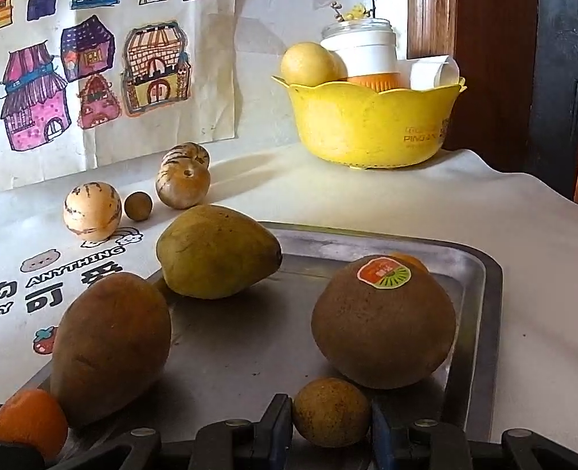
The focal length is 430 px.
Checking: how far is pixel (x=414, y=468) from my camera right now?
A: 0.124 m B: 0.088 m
B: 0.088 m
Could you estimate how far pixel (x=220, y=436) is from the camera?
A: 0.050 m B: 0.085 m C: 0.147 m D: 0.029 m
B: 0.085 m
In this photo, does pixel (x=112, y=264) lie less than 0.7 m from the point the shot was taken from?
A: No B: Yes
B: Yes
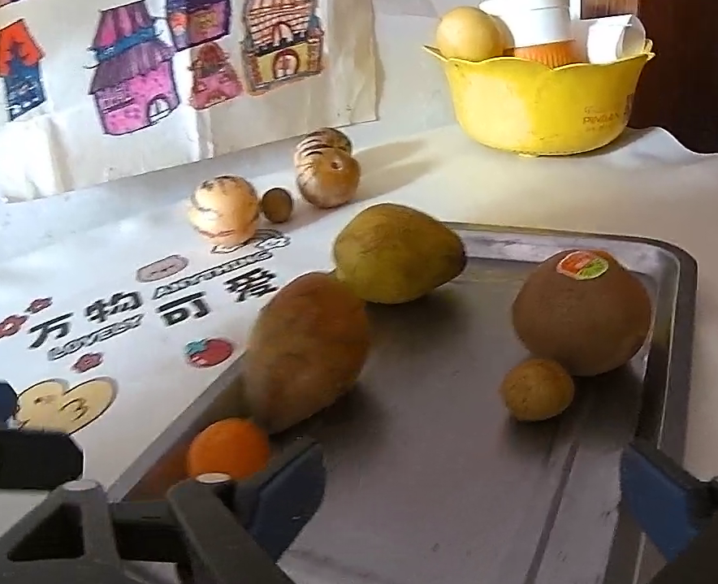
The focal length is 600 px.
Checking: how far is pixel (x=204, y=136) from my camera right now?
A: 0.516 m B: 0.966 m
A: 0.516 m
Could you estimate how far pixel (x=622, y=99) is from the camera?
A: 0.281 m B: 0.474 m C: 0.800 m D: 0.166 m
B: 0.474 m
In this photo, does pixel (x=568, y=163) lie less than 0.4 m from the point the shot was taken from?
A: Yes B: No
B: No
